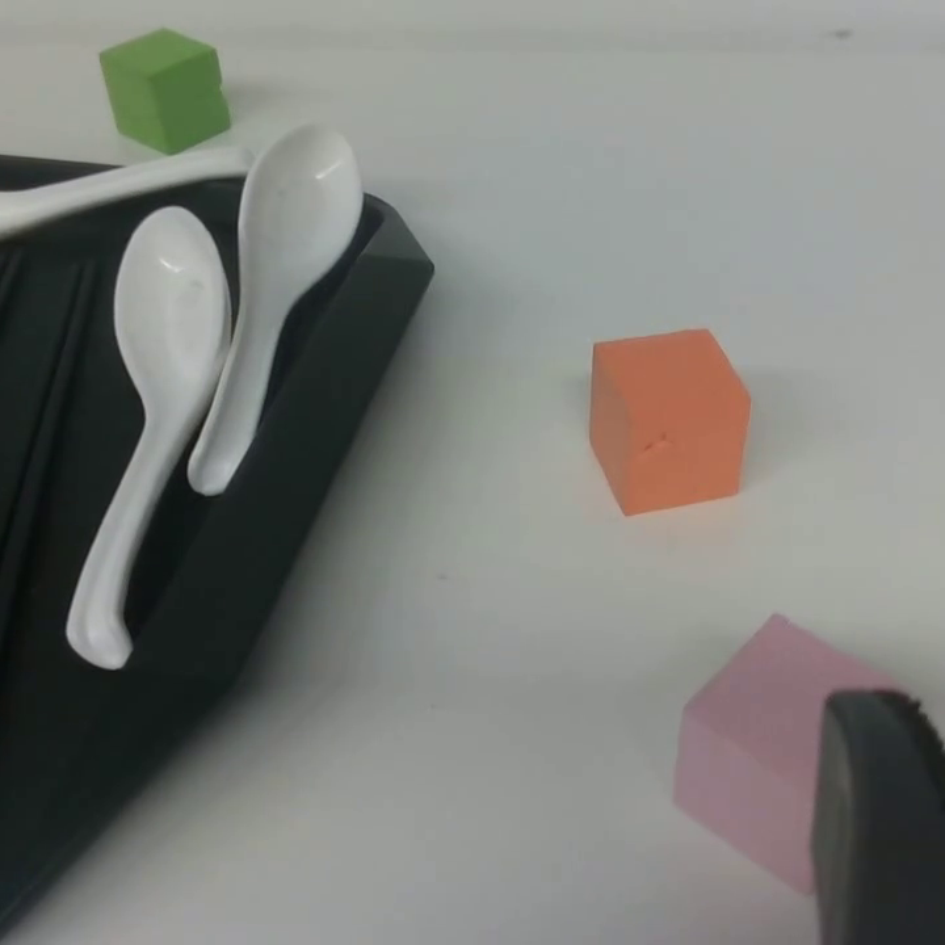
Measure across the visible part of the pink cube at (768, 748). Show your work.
Real size ≈ 4.9 cm
Edge pixels: (730, 842), (815, 636)
Size in pixels = √((815 − 730)² + (842 − 636)²) = 223 px
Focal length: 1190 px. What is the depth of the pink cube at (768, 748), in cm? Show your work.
Distance = focal length × real size / size in pixels = 1190 × 4.9 / 223 = 26.1 cm
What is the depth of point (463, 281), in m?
0.45
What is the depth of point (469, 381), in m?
0.40
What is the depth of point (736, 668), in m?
0.26
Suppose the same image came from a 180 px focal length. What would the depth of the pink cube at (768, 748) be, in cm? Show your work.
Distance = focal length × real size / size in pixels = 180 × 4.9 / 223 = 4.0 cm
